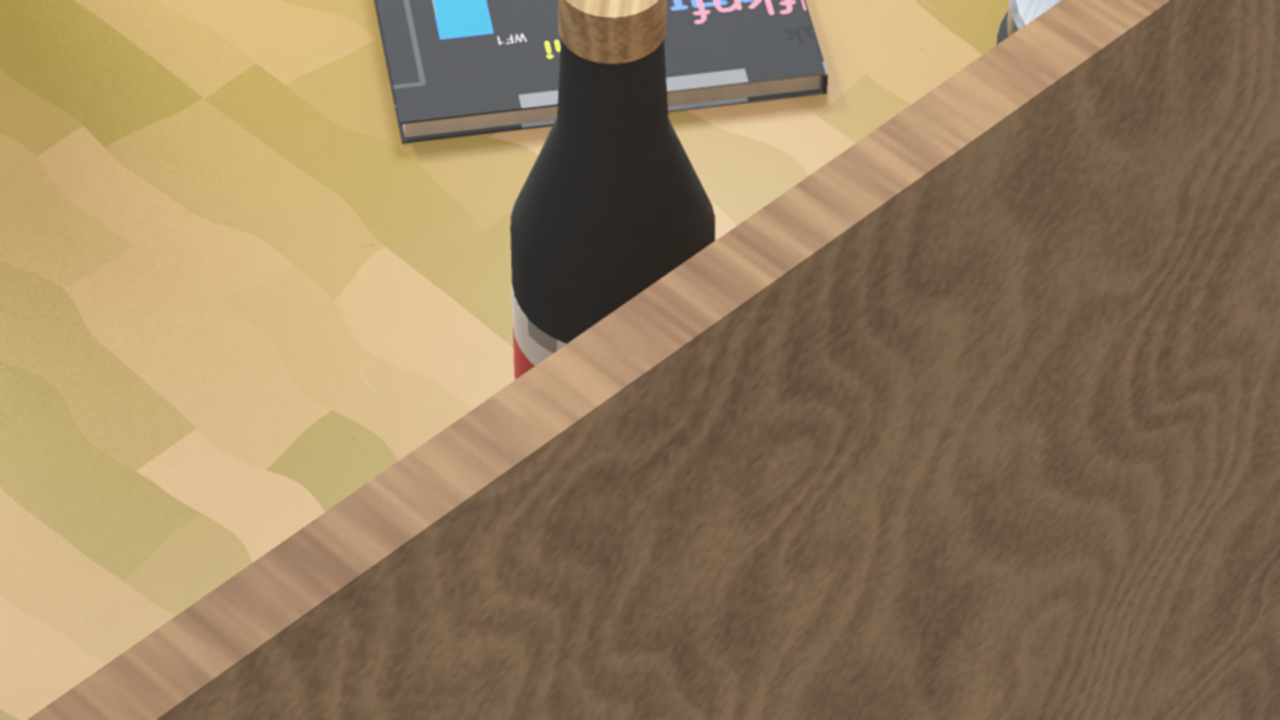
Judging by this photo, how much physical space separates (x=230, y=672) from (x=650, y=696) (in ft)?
0.597

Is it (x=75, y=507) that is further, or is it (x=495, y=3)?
(x=495, y=3)

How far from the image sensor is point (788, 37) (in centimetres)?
143.3

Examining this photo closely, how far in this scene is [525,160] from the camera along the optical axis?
1404 mm

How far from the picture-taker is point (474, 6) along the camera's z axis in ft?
4.738

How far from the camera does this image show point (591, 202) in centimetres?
115.3

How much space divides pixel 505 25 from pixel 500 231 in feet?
0.307

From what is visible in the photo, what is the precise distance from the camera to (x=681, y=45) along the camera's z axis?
1.430m

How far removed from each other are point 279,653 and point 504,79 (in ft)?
1.700

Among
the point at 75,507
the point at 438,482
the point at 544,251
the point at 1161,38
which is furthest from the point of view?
the point at 75,507

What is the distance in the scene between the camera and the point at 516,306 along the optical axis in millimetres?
1198

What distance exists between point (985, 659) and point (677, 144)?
7.25 inches

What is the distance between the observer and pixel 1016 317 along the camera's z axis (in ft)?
3.633

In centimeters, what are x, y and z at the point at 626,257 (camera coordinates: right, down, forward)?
(-0.4, -2.9, 116.1)

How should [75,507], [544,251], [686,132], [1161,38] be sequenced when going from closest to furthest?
1. [1161,38]
2. [544,251]
3. [75,507]
4. [686,132]

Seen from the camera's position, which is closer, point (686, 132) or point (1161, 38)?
point (1161, 38)

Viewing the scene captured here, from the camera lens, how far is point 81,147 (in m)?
1.408

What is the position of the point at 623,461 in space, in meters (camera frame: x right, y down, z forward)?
(-0.004, 0.025, 0.994)

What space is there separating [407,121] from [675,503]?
0.406m

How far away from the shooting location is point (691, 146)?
1.410m

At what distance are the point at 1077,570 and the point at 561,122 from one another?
217 mm

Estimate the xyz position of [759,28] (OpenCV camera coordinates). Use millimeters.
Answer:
(42, -117, 1437)
